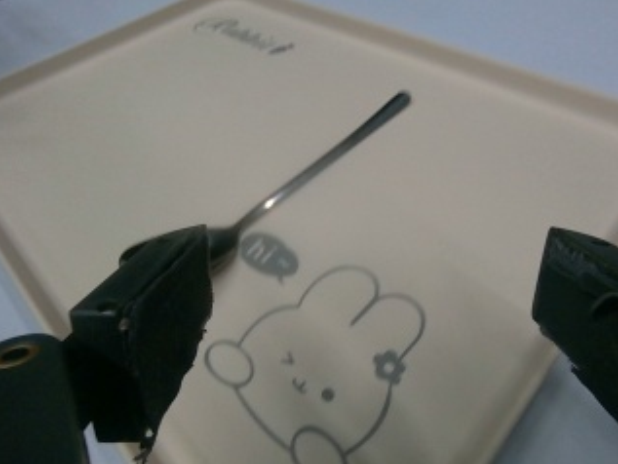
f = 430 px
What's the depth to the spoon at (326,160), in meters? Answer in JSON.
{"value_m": 0.226}
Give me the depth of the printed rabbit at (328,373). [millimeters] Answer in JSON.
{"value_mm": 151}
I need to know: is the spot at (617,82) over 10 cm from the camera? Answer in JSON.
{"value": true}
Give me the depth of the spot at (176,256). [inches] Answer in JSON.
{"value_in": 3.2}
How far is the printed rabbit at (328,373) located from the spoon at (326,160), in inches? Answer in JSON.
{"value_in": 4.6}
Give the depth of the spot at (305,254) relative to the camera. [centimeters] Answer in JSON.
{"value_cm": 18.7}
